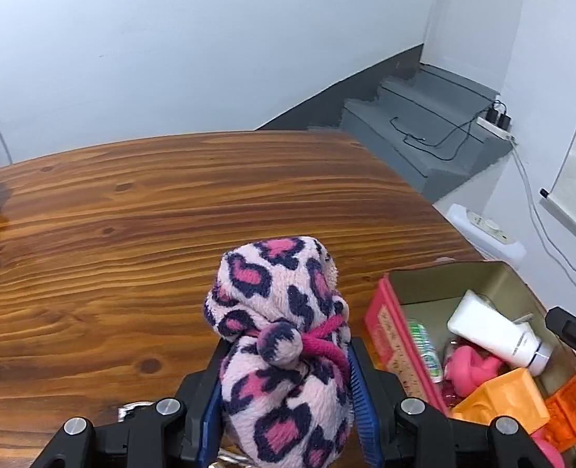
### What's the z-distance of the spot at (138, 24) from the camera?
Approximately 1.257 metres.

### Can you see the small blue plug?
No.

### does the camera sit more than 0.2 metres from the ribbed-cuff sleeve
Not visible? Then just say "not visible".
not visible

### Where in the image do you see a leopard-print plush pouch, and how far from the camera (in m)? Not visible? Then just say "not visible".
(281, 360), 0.080 metres

